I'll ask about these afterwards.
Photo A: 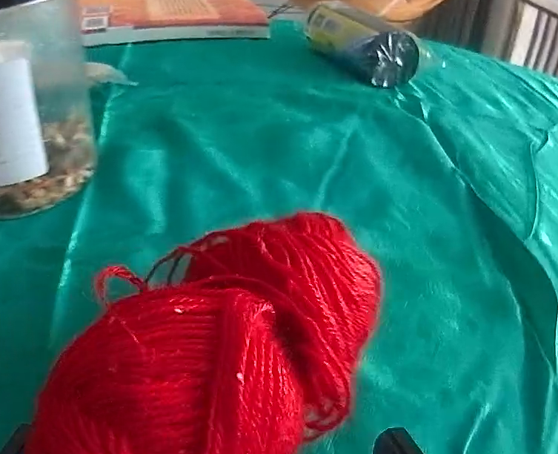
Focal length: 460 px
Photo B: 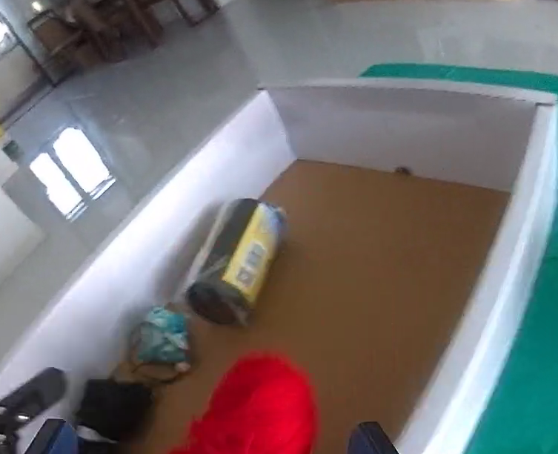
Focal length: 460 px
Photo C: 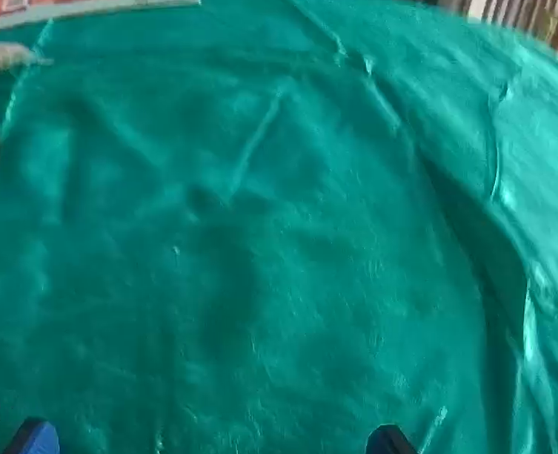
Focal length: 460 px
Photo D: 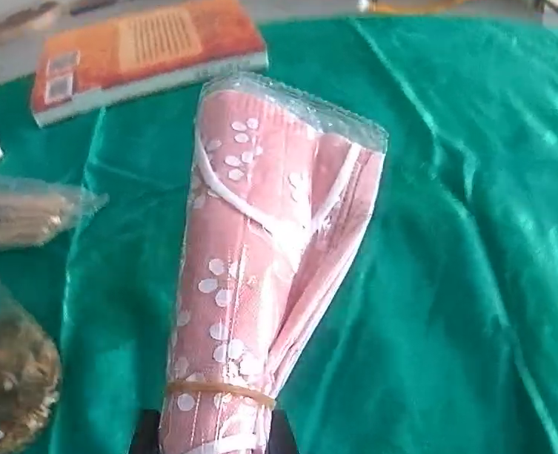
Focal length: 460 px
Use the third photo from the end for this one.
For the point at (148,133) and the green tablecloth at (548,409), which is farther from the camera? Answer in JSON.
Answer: {"estimate": "point at (148,133)"}
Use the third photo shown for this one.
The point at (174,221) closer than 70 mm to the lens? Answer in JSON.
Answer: {"estimate": false}
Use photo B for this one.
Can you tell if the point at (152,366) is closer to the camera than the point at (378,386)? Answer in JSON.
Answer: {"estimate": false}
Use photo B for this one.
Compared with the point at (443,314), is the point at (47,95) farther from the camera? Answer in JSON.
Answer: {"estimate": true}
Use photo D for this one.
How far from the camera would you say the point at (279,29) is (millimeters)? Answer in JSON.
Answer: {"estimate_mm": 425}
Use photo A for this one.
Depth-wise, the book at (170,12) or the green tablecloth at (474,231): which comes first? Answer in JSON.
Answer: {"estimate": "green tablecloth"}
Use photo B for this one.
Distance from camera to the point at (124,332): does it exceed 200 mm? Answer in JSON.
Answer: {"estimate": true}
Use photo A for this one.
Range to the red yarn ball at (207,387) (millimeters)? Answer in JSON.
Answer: {"estimate_mm": 80}
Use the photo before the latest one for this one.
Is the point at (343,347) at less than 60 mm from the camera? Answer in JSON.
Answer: {"estimate": false}
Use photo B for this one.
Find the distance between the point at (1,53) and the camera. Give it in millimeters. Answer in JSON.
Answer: {"estimate_mm": 4181}
